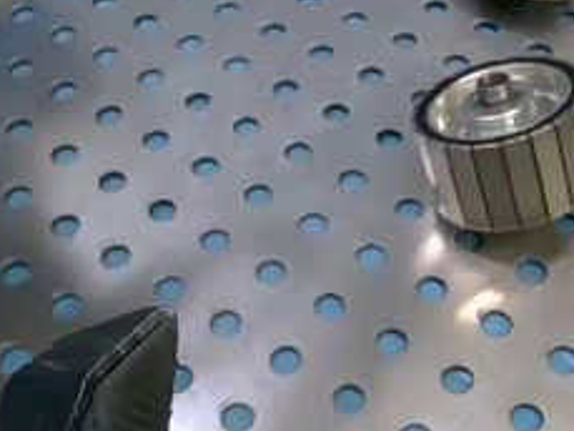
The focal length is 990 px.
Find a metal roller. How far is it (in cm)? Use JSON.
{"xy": [502, 131], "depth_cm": 20.1}
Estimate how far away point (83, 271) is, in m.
0.214
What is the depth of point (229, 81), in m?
0.247
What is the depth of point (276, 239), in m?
0.217
